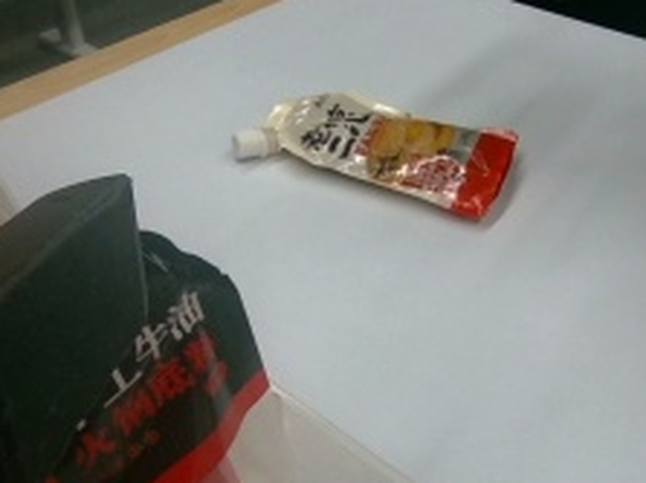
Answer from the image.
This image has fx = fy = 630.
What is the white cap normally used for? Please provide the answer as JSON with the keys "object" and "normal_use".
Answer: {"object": "white cap", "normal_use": "closing the opening of a container so that its contents do not spill"}
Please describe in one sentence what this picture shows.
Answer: A glossy pouch with a white cap and a red end lies on a plain white tabletop, while a dark packet with red and pale Chinese lettering appears in the lower left foreground.
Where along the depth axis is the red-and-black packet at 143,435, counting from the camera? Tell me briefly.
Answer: Approximately 16.1 cm.
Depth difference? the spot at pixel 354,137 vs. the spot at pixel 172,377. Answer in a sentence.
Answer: The spot at pixel 354,137 sits 24.0 cm further back.
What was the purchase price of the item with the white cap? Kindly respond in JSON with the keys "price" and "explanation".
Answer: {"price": null, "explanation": "The purchase price cannot be determined from the photo."}
